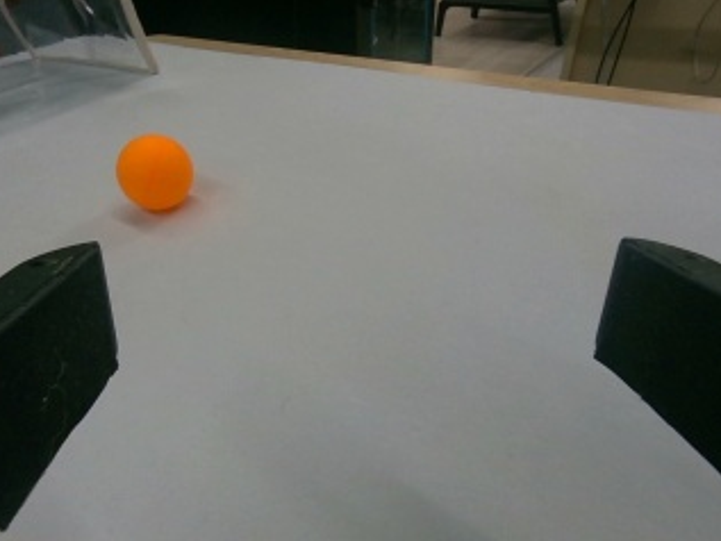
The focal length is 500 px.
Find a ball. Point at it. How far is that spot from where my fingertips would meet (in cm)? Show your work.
Where the fingertips would meet: pixel (359, 296), depth ~ 11.2 cm
Ball: pixel (155, 169), depth ~ 25.2 cm
Ahead = object depth - fingertip depth = 25.2 - 11.2 = 14.0 cm
Right of the fingertips ~ -9.3 cm
Down from the fingertips ~ -5.7 cm
Distance = sqrt(ahead**2 + right**2 + down**2) = sqrt(14.0**2 + (-9.3)**2 + (-5.7)**2) = 17.7 cm
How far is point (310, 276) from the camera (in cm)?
21.8
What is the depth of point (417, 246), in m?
0.229
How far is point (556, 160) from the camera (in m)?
0.283
